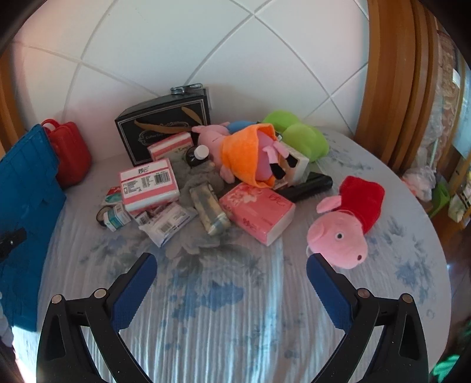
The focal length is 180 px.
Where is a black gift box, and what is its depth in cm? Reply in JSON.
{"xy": [165, 126], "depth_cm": 45.4}
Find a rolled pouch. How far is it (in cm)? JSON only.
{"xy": [209, 211], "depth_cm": 30.2}
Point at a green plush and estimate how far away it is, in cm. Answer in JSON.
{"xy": [297, 135], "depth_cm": 39.9}
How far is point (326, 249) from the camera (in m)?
0.234
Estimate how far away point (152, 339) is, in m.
0.204
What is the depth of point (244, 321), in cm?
22.6
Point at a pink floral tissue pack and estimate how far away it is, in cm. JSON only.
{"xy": [256, 210], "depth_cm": 30.4}
